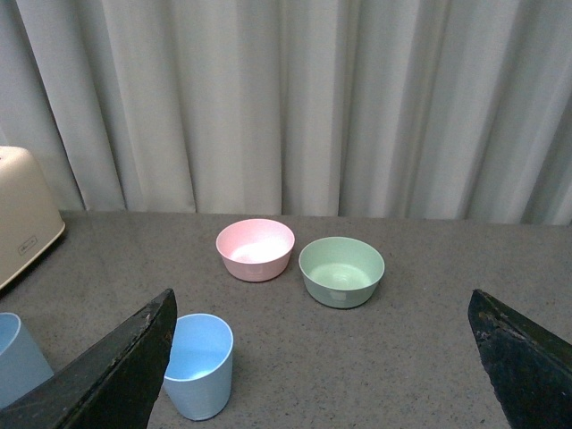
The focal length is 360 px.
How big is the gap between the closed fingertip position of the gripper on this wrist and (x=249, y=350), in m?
0.352

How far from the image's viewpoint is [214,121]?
0.617 meters

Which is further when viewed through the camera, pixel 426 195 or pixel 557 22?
pixel 426 195

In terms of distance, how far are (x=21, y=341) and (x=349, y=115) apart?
22.01 inches

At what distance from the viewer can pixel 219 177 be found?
67.6 cm

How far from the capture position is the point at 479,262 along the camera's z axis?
56.9 cm

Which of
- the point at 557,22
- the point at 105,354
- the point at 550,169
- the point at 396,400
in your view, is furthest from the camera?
the point at 550,169

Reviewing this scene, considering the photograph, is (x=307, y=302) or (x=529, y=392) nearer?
(x=529, y=392)

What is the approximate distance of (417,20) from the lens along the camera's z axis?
52.6cm

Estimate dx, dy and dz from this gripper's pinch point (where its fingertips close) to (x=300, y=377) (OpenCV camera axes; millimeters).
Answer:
(8, 152, 290)

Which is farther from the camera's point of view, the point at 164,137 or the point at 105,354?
the point at 164,137

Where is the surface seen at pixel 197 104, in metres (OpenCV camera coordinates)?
(-0.154, -0.197, 0.609)

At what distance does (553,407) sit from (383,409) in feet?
1.078

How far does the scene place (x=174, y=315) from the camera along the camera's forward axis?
0.324 feet

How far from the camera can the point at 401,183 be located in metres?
0.693

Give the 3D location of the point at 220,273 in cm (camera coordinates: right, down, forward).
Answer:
(-10.2, 8.3, 54.6)

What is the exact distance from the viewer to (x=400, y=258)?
578 mm

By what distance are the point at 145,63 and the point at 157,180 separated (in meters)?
0.207

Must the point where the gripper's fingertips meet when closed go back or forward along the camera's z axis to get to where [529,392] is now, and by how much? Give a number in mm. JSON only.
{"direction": "back", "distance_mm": 23}

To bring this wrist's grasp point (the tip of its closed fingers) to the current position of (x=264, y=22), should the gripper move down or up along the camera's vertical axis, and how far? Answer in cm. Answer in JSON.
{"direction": "up", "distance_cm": 31.7}

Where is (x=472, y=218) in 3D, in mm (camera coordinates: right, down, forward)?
(383, -1, 729)

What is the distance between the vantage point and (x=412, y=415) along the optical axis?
353mm

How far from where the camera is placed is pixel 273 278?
1.749ft

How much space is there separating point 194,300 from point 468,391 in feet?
1.151

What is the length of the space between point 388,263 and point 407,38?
1.142 feet

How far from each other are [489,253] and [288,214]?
369mm

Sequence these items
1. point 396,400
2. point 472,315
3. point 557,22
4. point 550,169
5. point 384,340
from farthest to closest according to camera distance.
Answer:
1. point 550,169
2. point 557,22
3. point 384,340
4. point 396,400
5. point 472,315
